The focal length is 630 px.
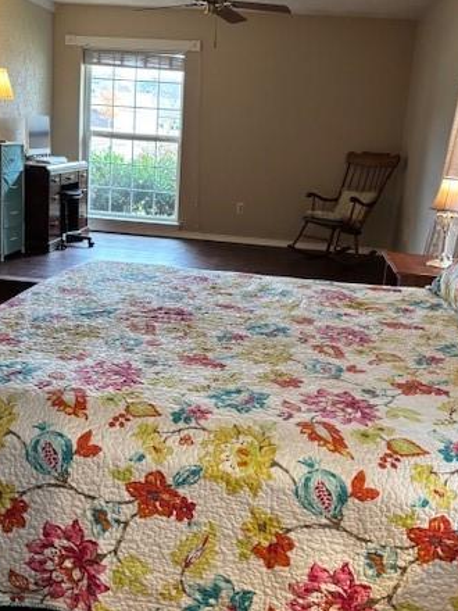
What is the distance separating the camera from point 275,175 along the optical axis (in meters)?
6.55

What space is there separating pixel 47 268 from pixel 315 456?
158 inches

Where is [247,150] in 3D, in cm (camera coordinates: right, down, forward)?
(19, -160, 650)

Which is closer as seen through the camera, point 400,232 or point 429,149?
point 429,149

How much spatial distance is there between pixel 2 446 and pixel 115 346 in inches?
19.4

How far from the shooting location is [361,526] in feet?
4.27

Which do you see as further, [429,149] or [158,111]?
[158,111]

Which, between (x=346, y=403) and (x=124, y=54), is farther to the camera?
(x=124, y=54)

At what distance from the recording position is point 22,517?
139cm

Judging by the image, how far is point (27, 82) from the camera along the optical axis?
5.93m

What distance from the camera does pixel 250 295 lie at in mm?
2455

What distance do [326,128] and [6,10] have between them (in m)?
3.18

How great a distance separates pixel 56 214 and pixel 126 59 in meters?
2.02

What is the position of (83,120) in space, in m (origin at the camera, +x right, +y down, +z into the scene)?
(-1.54, -1.97, 6.64)

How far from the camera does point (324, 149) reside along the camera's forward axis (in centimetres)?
643

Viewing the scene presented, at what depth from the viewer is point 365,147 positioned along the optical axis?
6391 mm

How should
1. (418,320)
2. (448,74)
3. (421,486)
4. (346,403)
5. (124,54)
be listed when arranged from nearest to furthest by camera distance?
(421,486) → (346,403) → (418,320) → (448,74) → (124,54)

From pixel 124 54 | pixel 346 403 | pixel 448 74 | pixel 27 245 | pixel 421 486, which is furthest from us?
pixel 124 54

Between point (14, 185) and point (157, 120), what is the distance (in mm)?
2055

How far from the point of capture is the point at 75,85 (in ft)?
21.3

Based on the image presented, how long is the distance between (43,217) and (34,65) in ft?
5.66

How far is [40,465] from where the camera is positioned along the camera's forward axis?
137cm

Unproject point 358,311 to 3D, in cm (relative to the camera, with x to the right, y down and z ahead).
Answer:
(47, 2, 233)
